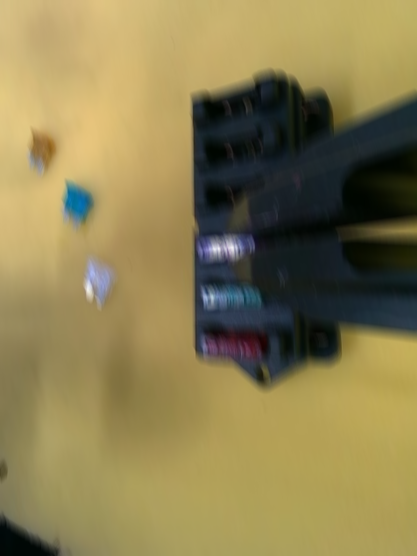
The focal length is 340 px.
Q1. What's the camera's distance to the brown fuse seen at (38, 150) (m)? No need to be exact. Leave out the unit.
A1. 0.20

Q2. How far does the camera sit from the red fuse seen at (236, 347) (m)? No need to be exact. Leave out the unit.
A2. 0.11

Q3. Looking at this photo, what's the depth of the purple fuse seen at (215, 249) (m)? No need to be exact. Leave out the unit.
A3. 0.11

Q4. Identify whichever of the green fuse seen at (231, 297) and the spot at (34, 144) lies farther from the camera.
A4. spot at (34, 144)

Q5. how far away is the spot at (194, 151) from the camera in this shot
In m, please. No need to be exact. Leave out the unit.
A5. 0.12

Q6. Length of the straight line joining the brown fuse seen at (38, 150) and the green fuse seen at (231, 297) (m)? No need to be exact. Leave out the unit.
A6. 0.15

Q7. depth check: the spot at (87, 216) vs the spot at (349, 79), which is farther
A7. spot at (87, 216)

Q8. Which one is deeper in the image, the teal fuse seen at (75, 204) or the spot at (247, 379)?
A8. teal fuse seen at (75, 204)

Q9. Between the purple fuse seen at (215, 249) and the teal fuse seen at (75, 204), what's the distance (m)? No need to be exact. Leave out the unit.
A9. 0.10

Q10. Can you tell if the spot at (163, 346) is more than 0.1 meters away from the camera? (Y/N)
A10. Y

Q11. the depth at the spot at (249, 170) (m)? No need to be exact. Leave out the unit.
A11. 0.11

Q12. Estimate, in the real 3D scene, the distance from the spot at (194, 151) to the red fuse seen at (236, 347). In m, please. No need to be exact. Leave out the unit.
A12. 0.07

